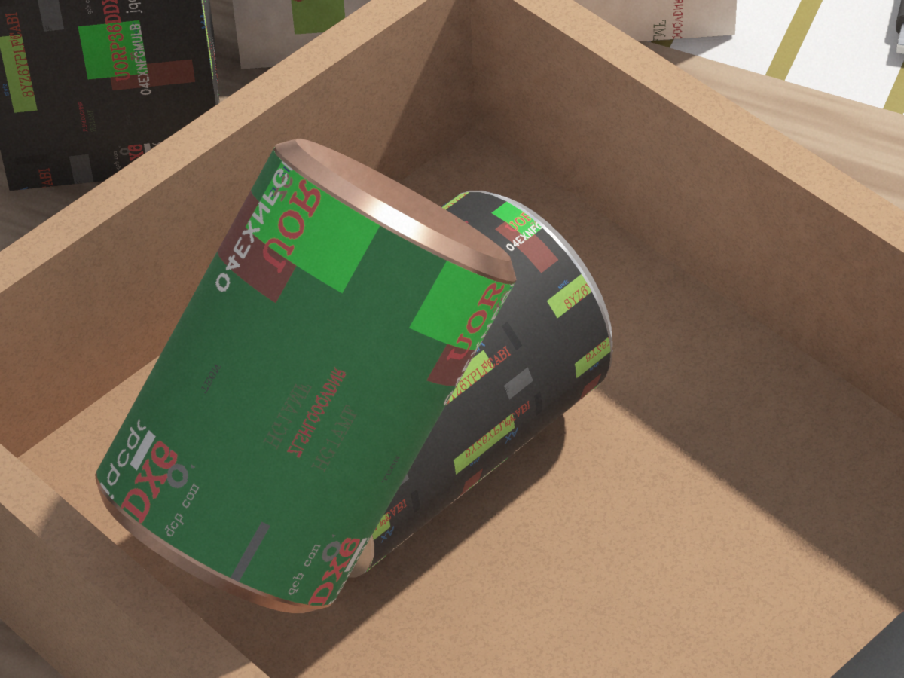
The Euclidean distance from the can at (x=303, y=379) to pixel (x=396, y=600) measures 14.2 cm.
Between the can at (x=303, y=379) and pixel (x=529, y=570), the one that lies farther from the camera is pixel (x=529, y=570).
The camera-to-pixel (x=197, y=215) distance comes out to 87.3 cm.
